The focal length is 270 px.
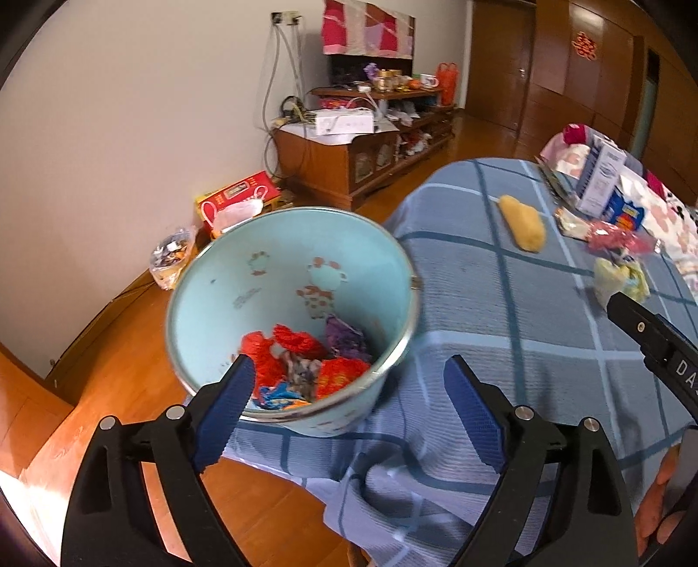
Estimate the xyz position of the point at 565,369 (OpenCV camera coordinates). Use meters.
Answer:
(0.162, 0.062, 0.147)

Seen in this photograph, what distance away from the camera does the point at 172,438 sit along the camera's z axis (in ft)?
0.17

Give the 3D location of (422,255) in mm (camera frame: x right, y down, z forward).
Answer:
(62, -27, 222)

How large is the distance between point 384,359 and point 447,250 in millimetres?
119

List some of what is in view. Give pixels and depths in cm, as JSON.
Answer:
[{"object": "wooden TV cabinet", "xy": [349, 157], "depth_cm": 108.3}, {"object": "red box", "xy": [240, 196], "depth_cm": 101.8}, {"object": "light blue bucket", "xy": [306, 271], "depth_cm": 34.1}]

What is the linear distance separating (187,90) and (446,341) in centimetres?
126.3

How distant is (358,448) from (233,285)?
0.28 meters

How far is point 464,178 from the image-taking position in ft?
1.04

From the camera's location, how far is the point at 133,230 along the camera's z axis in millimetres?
866

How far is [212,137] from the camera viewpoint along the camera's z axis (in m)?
0.97

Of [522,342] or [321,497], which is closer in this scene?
[522,342]

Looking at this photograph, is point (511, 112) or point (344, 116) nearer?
point (344, 116)

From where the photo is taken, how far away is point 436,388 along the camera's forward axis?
0.537ft

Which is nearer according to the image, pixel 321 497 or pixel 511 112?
pixel 321 497

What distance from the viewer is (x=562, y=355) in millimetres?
155

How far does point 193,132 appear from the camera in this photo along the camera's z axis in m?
0.88

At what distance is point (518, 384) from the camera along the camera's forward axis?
0.14 metres

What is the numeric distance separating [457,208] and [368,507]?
1.043 ft
